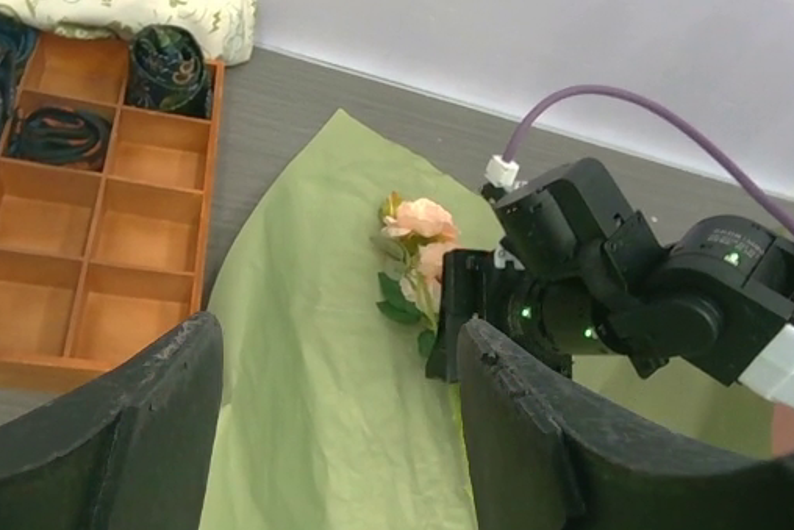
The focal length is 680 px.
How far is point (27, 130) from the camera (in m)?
0.542
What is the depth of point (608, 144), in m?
0.879
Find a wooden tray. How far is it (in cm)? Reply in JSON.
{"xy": [5, 269], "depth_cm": 51.7}
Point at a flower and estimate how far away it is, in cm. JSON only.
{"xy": [419, 216], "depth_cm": 61.5}
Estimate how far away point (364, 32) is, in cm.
78.6
